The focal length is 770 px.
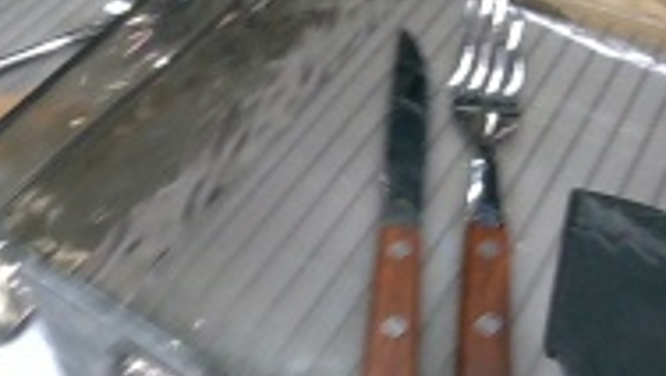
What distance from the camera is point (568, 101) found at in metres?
0.304

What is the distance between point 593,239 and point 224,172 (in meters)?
0.175

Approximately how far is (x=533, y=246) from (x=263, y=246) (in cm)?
8.5

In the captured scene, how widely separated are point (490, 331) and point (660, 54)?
0.153 metres

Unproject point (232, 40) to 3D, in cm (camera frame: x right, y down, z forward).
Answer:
(-3.0, -4.3, 22.2)

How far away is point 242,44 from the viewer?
0.229 meters

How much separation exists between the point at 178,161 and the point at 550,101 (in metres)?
0.149

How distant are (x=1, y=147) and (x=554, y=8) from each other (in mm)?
241

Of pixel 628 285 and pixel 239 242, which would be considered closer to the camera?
pixel 628 285

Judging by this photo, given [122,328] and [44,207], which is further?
[44,207]

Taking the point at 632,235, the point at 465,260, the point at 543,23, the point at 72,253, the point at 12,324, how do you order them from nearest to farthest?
the point at 632,235 < the point at 72,253 < the point at 12,324 < the point at 465,260 < the point at 543,23

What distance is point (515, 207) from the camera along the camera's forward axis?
270mm

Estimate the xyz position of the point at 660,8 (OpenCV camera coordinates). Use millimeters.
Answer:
(123, -69, 321)

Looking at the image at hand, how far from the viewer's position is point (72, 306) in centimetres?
15.4

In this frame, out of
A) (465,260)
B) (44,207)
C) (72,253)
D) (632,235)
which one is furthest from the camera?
(465,260)

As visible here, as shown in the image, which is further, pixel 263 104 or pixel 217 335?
pixel 263 104

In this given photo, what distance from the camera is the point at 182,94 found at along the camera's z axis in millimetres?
210

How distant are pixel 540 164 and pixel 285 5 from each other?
10.5 cm

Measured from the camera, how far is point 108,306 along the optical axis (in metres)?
0.150

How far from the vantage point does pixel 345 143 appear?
28.2 cm

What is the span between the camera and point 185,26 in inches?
9.27

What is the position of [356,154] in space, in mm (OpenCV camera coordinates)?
(7, -12, 279)

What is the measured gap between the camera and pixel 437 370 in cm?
22.9
